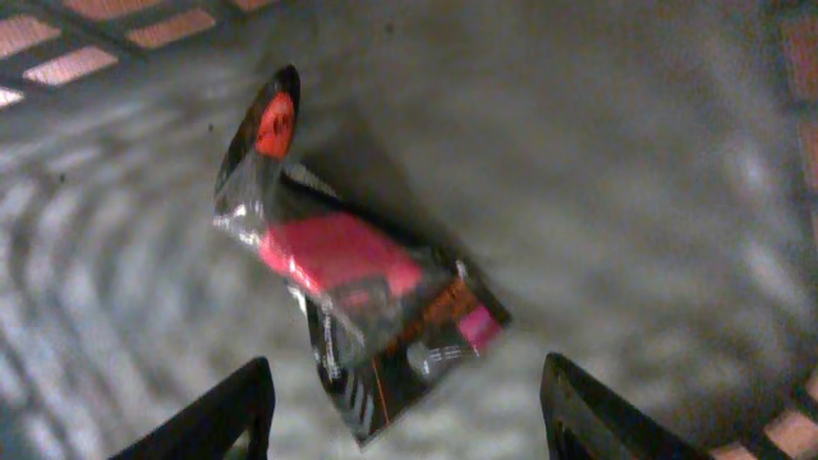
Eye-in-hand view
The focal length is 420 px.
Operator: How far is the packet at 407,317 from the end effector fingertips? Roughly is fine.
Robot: around 7 cm
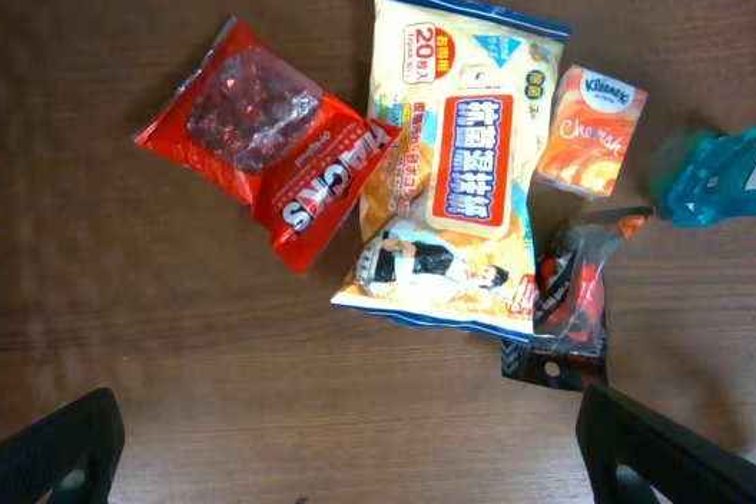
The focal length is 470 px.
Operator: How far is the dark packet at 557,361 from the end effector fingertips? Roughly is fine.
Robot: around 27 cm
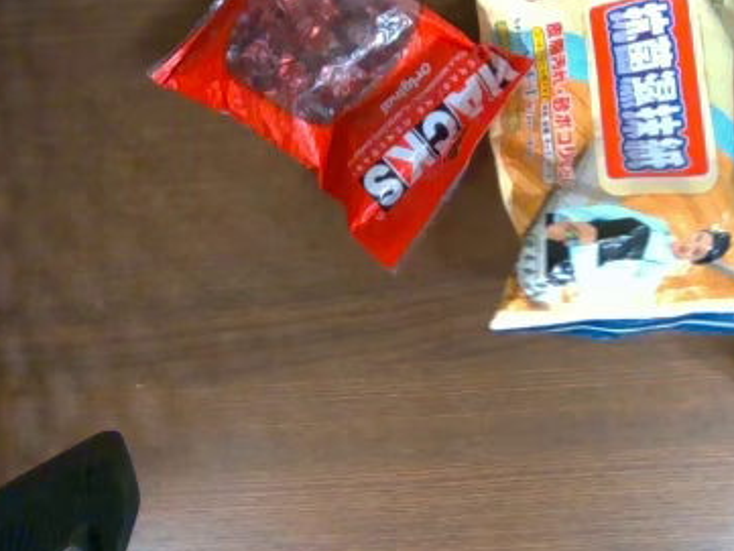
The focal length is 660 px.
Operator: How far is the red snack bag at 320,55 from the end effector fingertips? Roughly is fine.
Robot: around 24 cm
